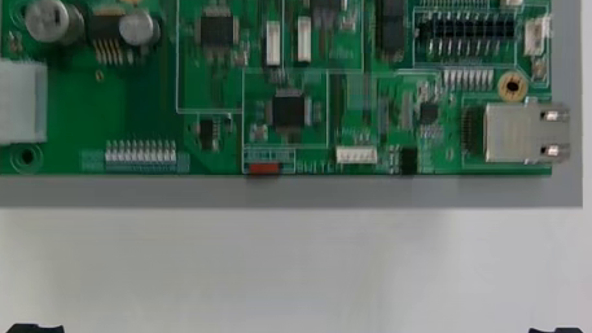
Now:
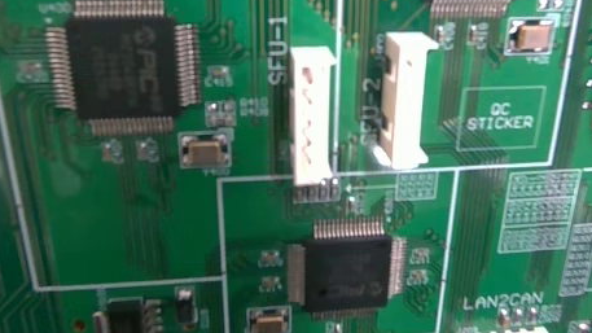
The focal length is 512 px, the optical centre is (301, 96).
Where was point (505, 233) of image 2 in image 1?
[350, 100]
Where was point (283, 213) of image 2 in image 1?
[265, 84]
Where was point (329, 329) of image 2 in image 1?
[282, 138]
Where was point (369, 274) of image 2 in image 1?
[297, 111]
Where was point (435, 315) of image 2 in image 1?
[325, 136]
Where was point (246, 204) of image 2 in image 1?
[252, 80]
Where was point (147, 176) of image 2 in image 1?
[219, 67]
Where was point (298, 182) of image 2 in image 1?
[268, 62]
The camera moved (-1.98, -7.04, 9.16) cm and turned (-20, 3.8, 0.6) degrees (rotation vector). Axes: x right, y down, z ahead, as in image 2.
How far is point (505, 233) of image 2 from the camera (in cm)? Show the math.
Same point in image 1: (350, 100)
Lens distortion: small
Corrected for the turn = (350, 100) rotated by (20, -3.8, -0.6) degrees = (317, -86)
Parallax in y = -86 - 233 = -319 px
Pixels from centre = -86 - 96 = -182 px
Depth = (focal length * move down - pixels from centre * move ahead) / parallax = (512 * (-7.04) - (-182) * 9.16) / (-319) = (-3604.48 - (-1667.12)) / (-319) = -1937.36 / (-319) = 6.1 cm
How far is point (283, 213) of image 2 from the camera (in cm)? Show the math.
Same point in image 1: (265, 84)
Lens distortion: small
Corrected for the turn = (265, 84) rotated by (20, -3.8, -0.6) degrees = (225, -104)
Parallax in y = -104 - 213 = -317 px
Pixels from centre = -104 - 96 = -200 px
Depth = (focal length * move down - pixels from centre * move ahead) / parallax = (512 * (-7.04) - (-200) * 9.16) / (-317) = (-3604.48 - (-1832)) / (-317) = -1772.48 / (-317) = 5.6 cm
